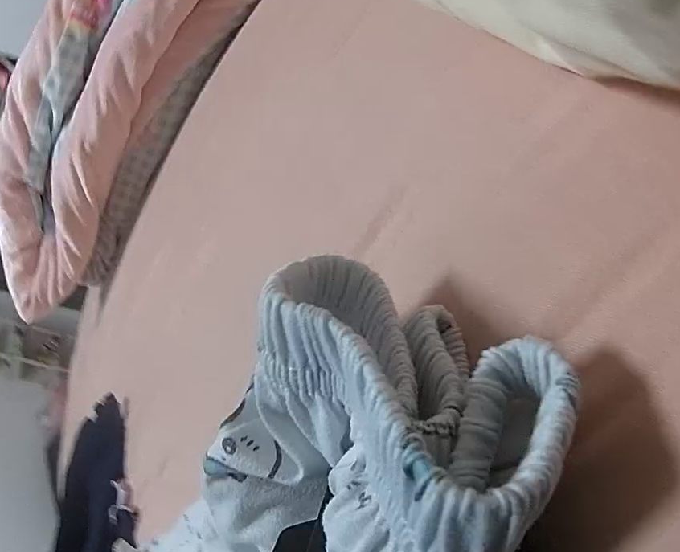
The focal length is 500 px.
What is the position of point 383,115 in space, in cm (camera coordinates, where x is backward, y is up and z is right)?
(-20.5, 7.0, 1.7)

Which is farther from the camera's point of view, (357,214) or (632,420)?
(357,214)

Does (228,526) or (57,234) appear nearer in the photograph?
(228,526)

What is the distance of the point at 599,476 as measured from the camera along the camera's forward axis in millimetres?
79

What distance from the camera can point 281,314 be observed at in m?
0.099

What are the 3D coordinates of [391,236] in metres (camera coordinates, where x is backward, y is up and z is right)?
(-0.169, 0.014, 0.017)

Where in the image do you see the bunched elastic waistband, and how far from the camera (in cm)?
[411,439], 7.2 cm

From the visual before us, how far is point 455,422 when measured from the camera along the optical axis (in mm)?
84

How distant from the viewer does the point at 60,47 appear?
68.1 cm

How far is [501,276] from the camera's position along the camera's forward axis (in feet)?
0.391

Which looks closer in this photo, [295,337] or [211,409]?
[295,337]

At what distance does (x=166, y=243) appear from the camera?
0.539m

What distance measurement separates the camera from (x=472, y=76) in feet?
0.530

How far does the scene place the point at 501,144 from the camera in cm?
13.6

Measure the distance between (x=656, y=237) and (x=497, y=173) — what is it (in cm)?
5.6

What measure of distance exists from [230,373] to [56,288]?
2.755 feet

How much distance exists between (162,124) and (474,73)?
776 mm

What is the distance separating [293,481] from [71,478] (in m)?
0.471
